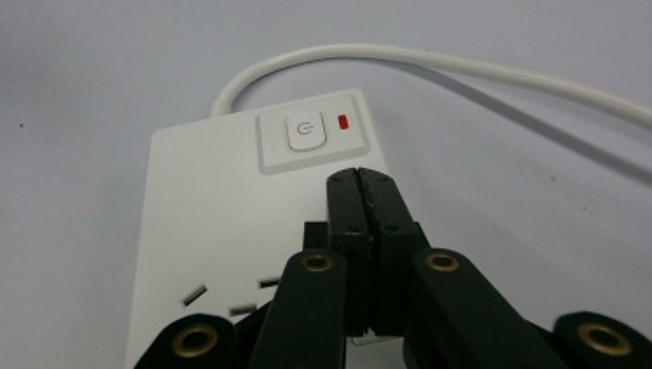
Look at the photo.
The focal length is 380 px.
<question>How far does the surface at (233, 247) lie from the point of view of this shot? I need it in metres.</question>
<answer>0.117 m</answer>
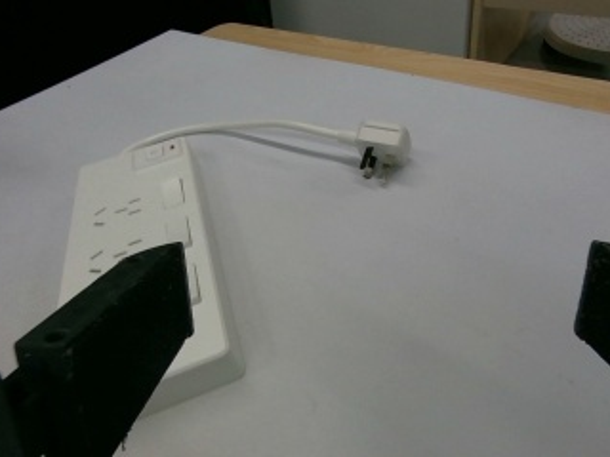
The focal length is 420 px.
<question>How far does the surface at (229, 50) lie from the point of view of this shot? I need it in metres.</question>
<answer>0.537 m</answer>
